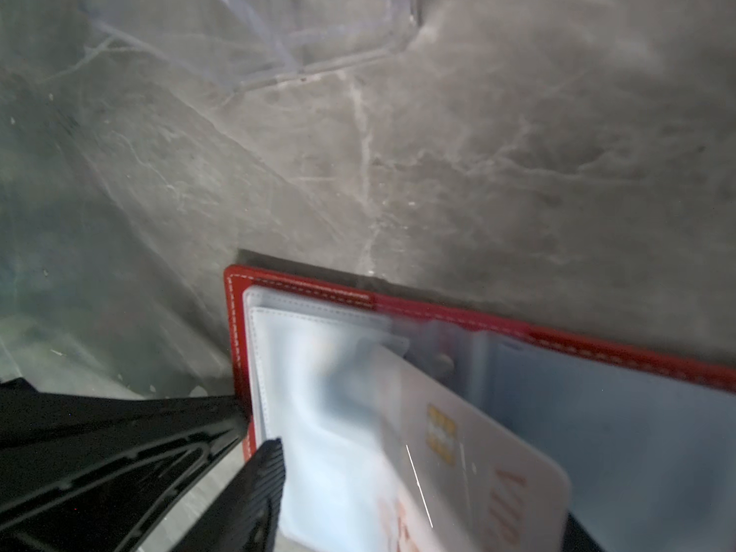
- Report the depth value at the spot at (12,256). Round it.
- 21 cm
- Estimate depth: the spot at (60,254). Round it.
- 18 cm
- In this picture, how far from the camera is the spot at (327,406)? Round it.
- 12 cm
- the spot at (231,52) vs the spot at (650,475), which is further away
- the spot at (231,52)
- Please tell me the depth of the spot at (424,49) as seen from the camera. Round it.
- 8 cm
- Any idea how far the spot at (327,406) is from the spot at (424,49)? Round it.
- 10 cm
